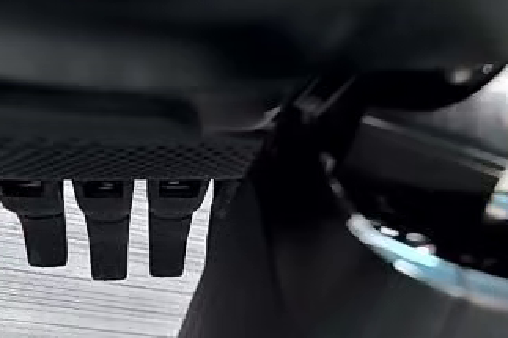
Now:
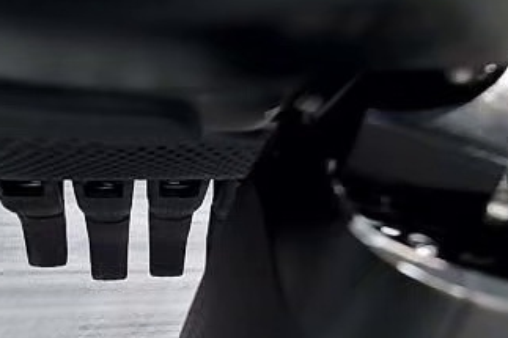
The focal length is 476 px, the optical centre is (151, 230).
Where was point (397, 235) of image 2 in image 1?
on the gripper
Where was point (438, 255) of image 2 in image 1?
on the gripper
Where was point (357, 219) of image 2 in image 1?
on the gripper
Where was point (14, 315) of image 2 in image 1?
out of view
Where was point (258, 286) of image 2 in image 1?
on the gripper
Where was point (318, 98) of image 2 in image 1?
on the gripper
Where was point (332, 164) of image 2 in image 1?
on the gripper
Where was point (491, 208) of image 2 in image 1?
on the gripper
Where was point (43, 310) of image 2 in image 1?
out of view
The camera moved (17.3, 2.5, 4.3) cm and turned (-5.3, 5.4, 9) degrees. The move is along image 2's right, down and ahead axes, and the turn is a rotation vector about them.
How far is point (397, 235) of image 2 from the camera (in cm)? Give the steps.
Same point in image 1: it moves with the camera, so can't triangulate
Depth by eye ~ 6.0 cm
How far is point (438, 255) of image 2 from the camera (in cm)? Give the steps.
Same point in image 1: it moves with the camera, so can't triangulate
Depth by eye ~ 5.8 cm
